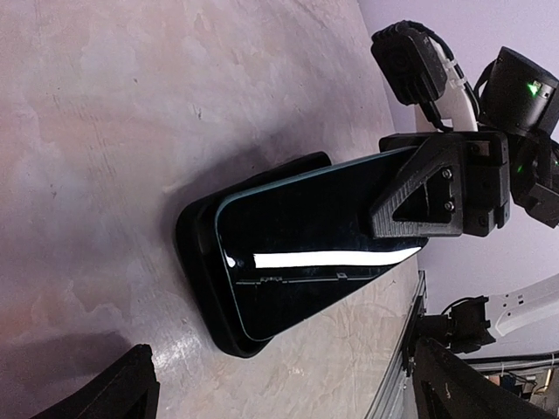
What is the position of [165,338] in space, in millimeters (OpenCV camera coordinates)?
(-44, 50, 107)

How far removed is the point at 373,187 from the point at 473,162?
7.9 centimetres

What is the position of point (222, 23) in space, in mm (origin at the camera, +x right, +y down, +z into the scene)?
(-35, -113, 161)

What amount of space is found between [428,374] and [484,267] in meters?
0.68

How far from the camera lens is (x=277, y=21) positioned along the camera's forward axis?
0.22 m

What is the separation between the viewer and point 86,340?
0.263ft

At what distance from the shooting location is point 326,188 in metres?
0.15

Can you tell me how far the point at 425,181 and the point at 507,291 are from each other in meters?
0.65

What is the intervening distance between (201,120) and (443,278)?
2.323 feet

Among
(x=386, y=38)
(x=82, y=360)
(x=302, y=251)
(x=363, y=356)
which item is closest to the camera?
(x=82, y=360)

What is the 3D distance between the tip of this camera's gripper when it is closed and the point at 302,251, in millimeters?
58

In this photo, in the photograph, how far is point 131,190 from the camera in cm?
10.5

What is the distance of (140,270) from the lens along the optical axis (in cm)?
10.3

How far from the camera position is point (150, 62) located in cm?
11.6

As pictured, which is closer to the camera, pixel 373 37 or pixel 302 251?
pixel 302 251

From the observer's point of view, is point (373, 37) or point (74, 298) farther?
point (373, 37)

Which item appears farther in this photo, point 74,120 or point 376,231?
point 376,231

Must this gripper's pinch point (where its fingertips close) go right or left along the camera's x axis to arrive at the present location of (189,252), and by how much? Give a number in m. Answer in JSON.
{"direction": "left", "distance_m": 0.037}

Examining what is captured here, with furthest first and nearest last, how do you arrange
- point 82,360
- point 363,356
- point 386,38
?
point 363,356
point 386,38
point 82,360

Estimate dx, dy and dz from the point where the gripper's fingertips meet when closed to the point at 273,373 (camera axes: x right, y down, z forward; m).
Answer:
(-0.005, 0.042, 0.065)

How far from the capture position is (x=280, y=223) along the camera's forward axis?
13.5 cm

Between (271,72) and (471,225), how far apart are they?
17.2cm

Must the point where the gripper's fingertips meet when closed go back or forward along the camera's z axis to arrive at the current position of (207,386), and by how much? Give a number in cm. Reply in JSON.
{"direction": "forward", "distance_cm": 2.5}

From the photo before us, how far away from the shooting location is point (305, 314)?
5.74 inches

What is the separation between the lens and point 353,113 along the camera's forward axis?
35.2 cm

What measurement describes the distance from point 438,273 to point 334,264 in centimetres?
63.8

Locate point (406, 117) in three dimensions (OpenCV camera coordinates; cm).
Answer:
(27.4, -20.1, 61.2)
